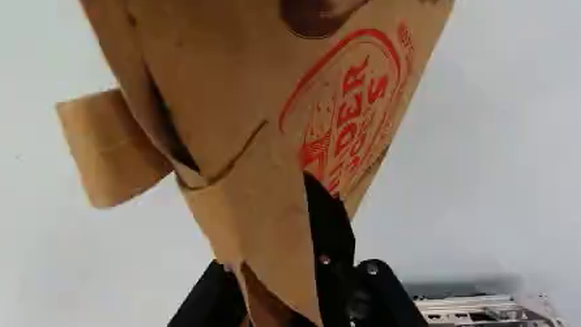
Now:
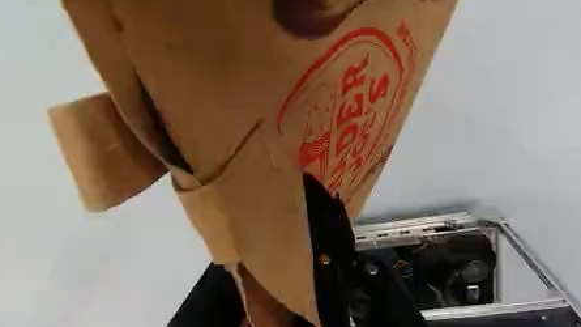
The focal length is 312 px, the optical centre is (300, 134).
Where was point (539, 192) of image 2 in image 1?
out of view
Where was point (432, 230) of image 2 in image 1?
[468, 318]
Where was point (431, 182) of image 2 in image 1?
[467, 254]
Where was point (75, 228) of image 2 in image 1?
[28, 269]
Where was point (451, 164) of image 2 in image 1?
[493, 236]
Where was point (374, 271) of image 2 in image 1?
on the gripper
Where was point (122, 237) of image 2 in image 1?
[85, 284]
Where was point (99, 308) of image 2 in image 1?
out of view
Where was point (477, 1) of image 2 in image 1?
[558, 51]
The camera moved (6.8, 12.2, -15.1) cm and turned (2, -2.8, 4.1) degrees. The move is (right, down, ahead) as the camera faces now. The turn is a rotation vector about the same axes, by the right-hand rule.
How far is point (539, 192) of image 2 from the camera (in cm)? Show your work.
Match in image 1: out of view, so can't triangulate
Depth by eye: about 73.3 cm
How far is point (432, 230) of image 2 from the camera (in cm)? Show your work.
Match in image 1: (468, 318)
Lens distortion: small
Corrected for the turn = (468, 318) rotated by (-2, 2.8, -4.1) degrees = (506, 325)
Parallax in y = 325 - 230 = 95 px
Pixels from centre = 325 - 134 = 191 px
Depth = (focal length * move down - pixels from centre * move ahead) / parallax = (312 * 12.2 - 191 * (-15.1)) / 95 = (3806.4 - (-2884.1)) / 95 = 6690.5 / 95 = 70.4 cm
